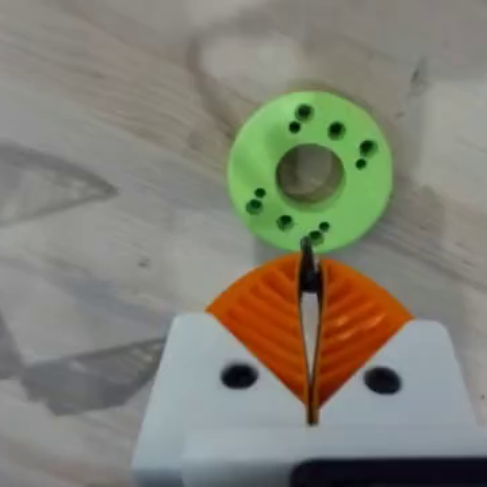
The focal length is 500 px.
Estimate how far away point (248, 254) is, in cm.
30.3
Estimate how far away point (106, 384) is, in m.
0.34
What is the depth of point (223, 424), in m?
0.10
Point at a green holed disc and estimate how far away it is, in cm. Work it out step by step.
Pixel: (309, 117)
Opposite edges: (227, 171), (391, 171)
Size in pixels = 391 - 227 = 164 px
Actual size ≈ 8.7 cm
Depth = focal length · actual size / size in pixels = 500 · 8.7 / 164 = 26.5 cm
